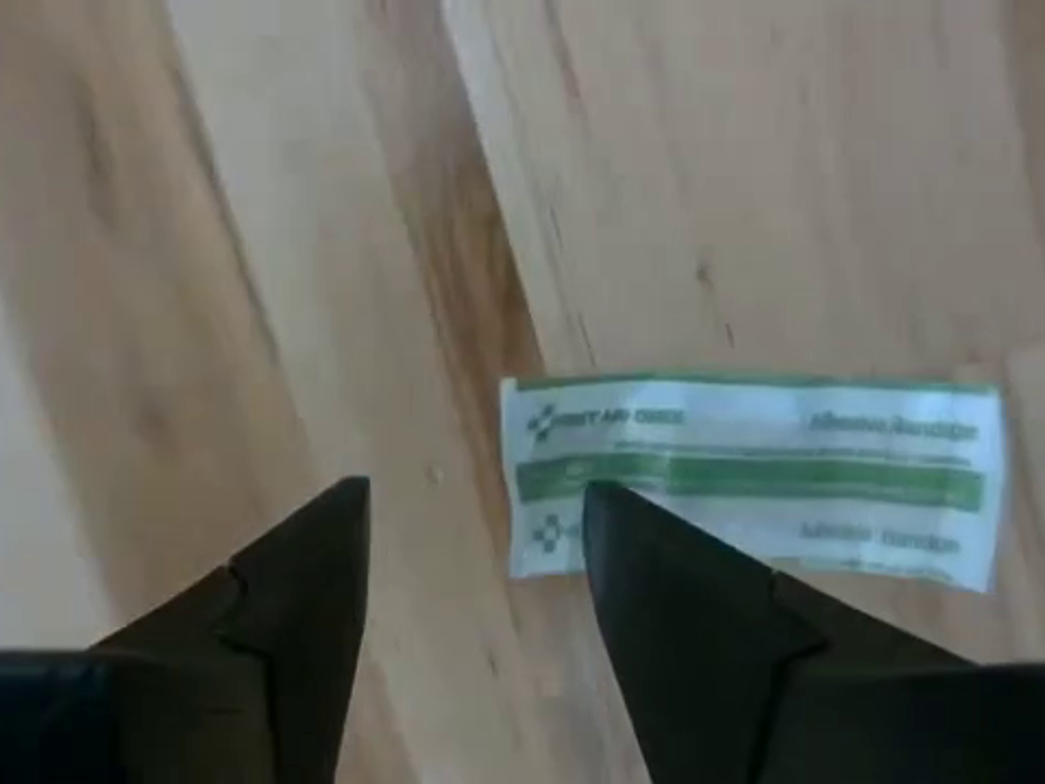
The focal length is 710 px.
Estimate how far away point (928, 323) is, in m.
0.120
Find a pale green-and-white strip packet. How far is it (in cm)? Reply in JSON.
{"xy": [841, 475], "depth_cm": 12.3}
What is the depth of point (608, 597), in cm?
9.7
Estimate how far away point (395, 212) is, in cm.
11.9
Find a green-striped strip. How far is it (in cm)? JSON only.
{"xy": [671, 475], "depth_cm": 12.3}
